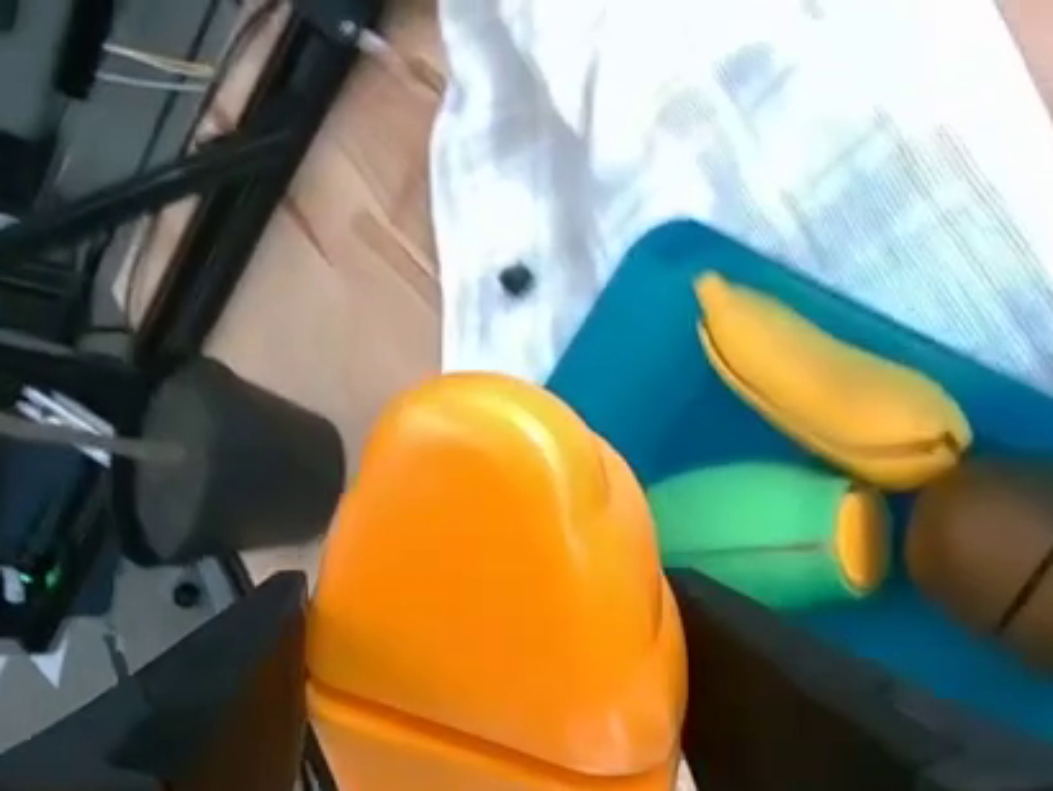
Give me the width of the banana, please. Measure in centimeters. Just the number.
3.3
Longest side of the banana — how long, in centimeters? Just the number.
8.9
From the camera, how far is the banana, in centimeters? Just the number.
23.8
